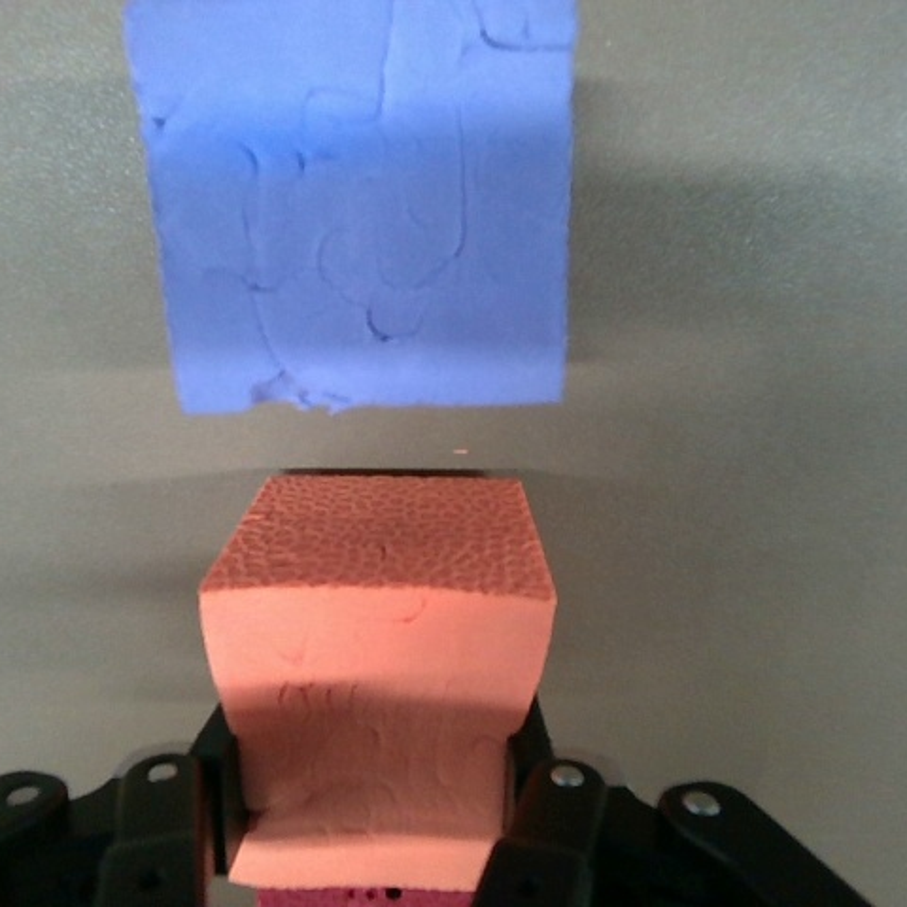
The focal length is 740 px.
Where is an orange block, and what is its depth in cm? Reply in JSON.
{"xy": [376, 605], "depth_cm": 12.3}
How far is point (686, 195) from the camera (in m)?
0.16
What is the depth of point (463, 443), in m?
0.18
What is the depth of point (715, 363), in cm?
17.7
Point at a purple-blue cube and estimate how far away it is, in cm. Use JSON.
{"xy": [359, 208], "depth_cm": 10.5}
